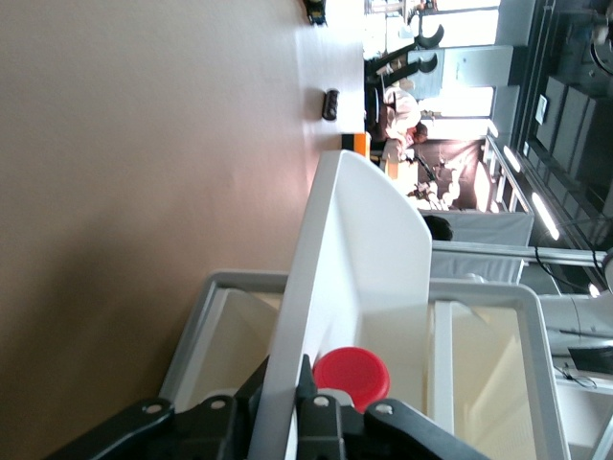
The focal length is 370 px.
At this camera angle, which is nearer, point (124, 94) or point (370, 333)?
point (124, 94)

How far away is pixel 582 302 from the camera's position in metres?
0.92

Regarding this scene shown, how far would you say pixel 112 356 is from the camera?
24.6 centimetres

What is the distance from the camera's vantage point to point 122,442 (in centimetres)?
9.7

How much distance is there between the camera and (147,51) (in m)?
0.26

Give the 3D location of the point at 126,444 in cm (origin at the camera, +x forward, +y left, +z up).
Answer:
(9.7, 4.8, -5.6)

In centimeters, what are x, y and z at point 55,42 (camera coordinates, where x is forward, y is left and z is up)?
(19.5, 13.5, 10.2)

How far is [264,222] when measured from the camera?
494 millimetres

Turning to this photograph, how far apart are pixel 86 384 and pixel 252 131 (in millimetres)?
311

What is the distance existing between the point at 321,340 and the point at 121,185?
6.49 inches

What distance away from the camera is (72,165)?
0.685 feet

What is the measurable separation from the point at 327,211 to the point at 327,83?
680 mm

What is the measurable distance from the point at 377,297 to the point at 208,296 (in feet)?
0.52

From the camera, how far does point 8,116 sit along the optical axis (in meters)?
0.17

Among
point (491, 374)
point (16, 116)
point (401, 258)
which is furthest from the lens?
point (491, 374)

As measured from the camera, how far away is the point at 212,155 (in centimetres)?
35.6

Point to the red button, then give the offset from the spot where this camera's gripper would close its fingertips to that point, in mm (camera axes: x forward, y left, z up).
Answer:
(351, 372), offset (35, -33, -12)

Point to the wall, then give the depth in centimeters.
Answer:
[354,249], 26.8 centimeters

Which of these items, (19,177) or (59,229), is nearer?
(19,177)
